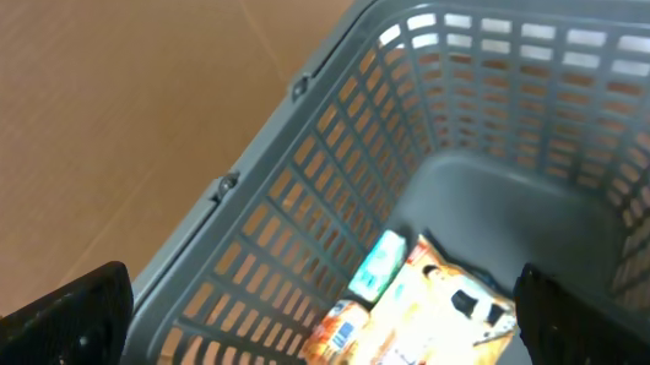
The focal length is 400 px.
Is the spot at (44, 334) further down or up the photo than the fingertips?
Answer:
Down
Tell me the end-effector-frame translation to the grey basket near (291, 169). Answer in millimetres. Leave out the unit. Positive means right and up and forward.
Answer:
(-23, -94, 221)
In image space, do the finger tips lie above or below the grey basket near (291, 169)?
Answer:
Below
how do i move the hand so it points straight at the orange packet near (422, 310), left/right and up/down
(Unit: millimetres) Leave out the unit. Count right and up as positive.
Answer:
(101, -244)
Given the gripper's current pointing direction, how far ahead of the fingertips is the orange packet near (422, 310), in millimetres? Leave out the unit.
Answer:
207
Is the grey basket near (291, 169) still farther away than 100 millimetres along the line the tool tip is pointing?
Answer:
Yes
